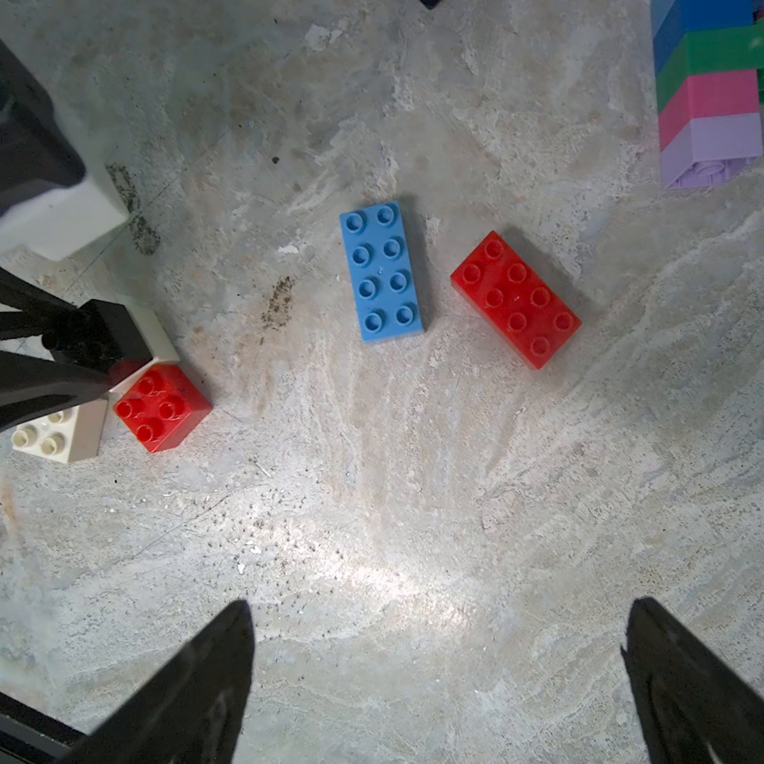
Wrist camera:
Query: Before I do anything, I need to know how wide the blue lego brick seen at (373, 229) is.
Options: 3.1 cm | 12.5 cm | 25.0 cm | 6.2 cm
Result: 3.1 cm
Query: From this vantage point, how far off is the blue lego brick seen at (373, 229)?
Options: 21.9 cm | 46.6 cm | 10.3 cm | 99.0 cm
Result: 21.9 cm
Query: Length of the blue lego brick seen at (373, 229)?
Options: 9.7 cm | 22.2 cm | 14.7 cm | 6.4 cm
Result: 6.4 cm
